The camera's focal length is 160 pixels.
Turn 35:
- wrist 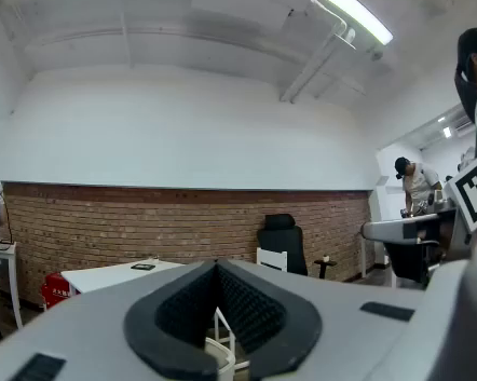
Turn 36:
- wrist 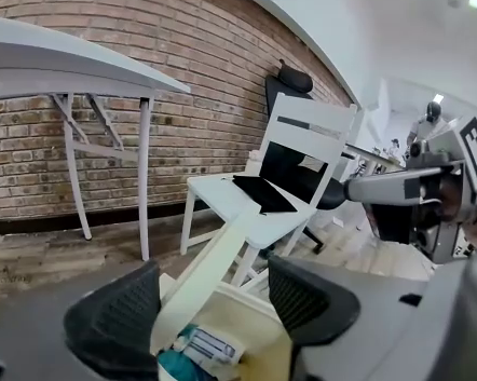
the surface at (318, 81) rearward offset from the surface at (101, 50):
1.29 metres
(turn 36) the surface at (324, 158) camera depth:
0.61 metres
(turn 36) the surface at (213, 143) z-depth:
0.97 metres
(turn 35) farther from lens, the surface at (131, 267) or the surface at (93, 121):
the surface at (93, 121)
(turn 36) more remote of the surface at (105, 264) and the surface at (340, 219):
the surface at (340, 219)
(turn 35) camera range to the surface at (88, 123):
1.18 metres
